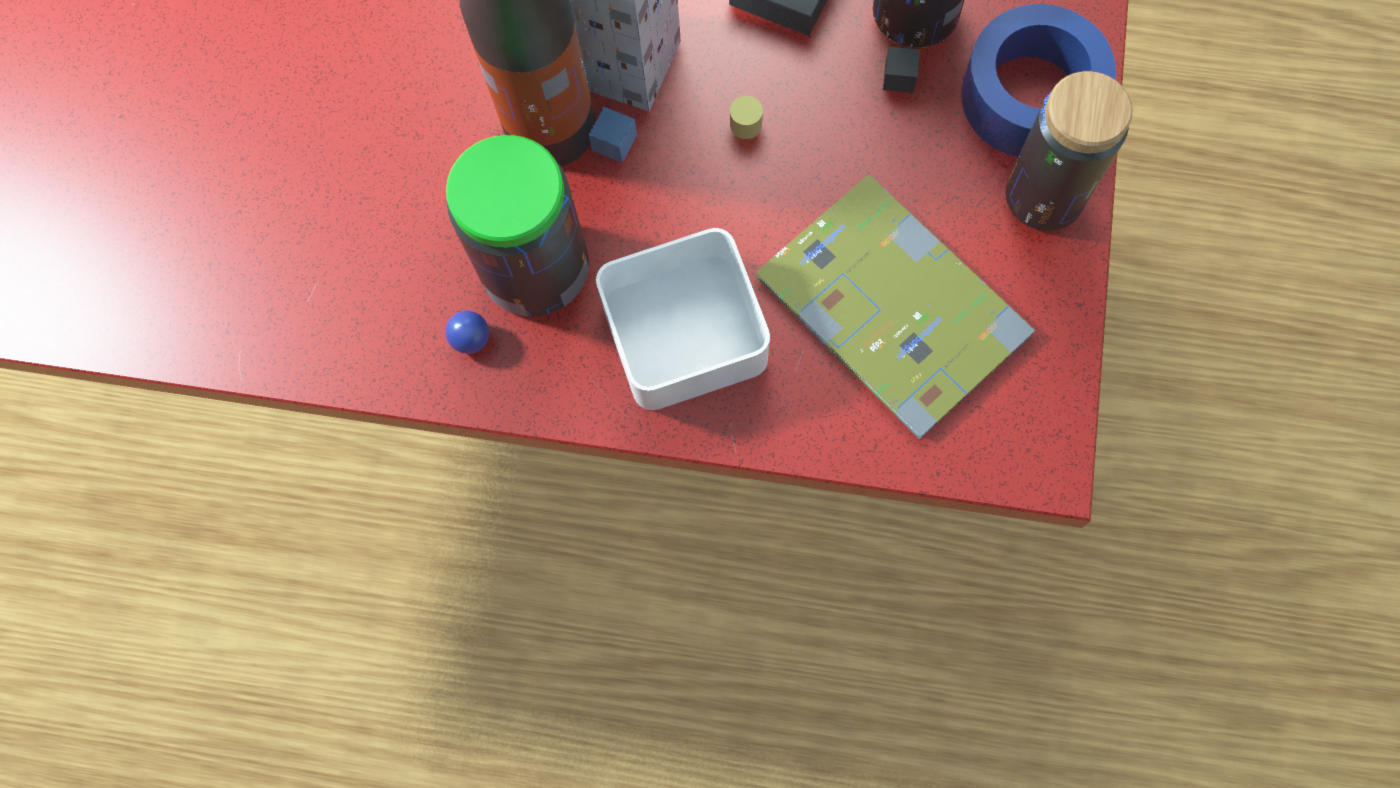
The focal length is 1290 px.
Prompt: Looking at this photo, is pixel [834, 607] or the ball at [467, 332] farther from where the picture was taken?
Response: The farther one is pixel [834, 607].

Prompt: Give the range difference of pixel [1135, 85] relative to the cylinder at [746, 117].
Response: I'd say 0.87m.

Prompt: For this image, determine the depth of the jar at [1068, 150].
Response: 0.92m or so.

Prompt: ok so pixel [556, 758] and pixel [631, 282], which one is further away from the camera in this shot
Response: Pixel [556, 758] is more distant.

Prompt: How far apart, point to point, are the ball at [467, 332] and the jar at [1068, 150]?
Response: About 0.46m apart.

